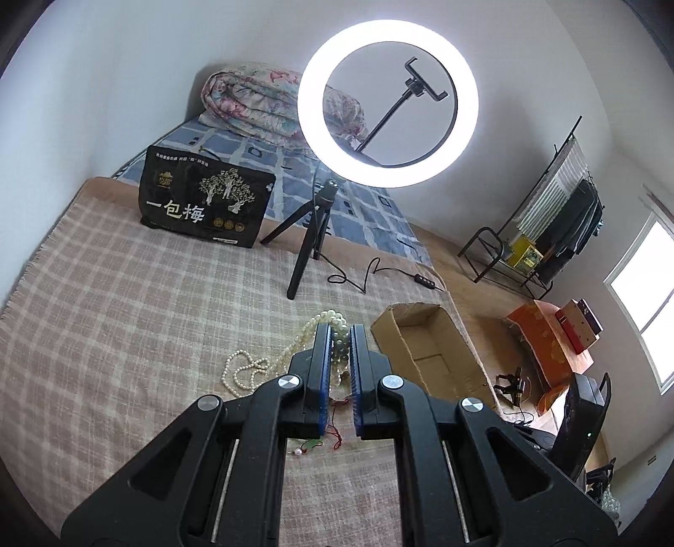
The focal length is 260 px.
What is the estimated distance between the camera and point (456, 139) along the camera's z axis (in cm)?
32.5

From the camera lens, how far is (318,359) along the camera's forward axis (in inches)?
3.56

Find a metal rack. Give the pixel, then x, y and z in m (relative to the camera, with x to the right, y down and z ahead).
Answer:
[482,231], at (1.142, -0.277, 1.834)

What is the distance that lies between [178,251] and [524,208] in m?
2.124

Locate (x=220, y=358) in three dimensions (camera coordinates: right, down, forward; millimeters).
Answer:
(-151, 118, 293)

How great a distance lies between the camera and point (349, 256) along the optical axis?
1.973ft

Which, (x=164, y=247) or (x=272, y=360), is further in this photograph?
(x=164, y=247)

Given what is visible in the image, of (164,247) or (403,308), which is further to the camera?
(403,308)

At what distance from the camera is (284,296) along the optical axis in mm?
427

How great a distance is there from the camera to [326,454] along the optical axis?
25.9 cm

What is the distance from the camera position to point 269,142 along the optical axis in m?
0.979

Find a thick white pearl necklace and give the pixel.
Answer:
[337,349]

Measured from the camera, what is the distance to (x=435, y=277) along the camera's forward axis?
2.532ft

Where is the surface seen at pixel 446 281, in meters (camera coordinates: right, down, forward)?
(0.688, 0.101, 1.563)

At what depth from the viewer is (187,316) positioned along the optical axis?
0.307m

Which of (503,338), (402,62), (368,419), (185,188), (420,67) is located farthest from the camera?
(503,338)

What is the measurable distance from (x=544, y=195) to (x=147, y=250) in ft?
7.413

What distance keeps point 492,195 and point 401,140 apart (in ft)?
3.304

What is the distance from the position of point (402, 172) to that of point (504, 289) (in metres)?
2.329
